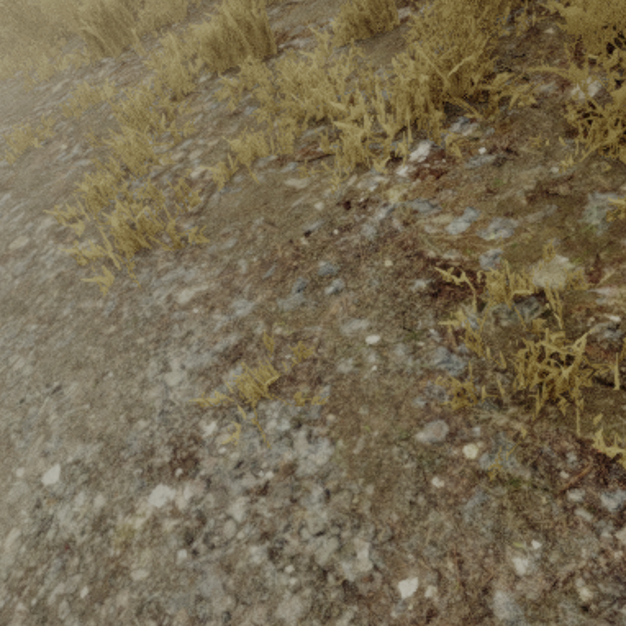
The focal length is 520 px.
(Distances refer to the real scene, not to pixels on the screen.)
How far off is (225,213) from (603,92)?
5.03 ft

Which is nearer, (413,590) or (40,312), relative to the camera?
(413,590)

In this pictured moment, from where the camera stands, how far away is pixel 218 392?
1627 millimetres

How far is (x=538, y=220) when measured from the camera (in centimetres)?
169

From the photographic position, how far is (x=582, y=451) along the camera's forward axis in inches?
45.7

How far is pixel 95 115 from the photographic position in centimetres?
398

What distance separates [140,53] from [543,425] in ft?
14.7

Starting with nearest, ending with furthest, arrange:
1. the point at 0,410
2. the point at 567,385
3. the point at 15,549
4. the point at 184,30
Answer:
the point at 567,385, the point at 15,549, the point at 0,410, the point at 184,30

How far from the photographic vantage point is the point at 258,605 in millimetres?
1170

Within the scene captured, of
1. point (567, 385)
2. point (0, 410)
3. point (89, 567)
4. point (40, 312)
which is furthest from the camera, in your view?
point (40, 312)

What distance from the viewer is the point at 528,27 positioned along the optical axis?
2479 mm

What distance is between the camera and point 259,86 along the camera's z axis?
10.5 ft

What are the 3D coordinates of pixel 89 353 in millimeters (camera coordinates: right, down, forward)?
(-896, 168, 2067)

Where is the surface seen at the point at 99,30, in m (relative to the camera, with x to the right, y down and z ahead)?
(-1.83, -2.39, 4.68)

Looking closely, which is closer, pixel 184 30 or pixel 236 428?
pixel 236 428

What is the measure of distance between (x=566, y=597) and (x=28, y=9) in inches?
295

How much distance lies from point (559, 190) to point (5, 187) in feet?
11.7

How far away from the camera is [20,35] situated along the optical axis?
6070 millimetres

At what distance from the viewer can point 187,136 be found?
10.2 feet

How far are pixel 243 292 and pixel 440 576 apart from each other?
3.99 ft

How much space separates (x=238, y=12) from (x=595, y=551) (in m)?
3.37

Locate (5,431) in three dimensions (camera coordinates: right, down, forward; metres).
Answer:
(-1.17, 0.46, 1.93)

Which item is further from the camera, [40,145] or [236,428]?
[40,145]
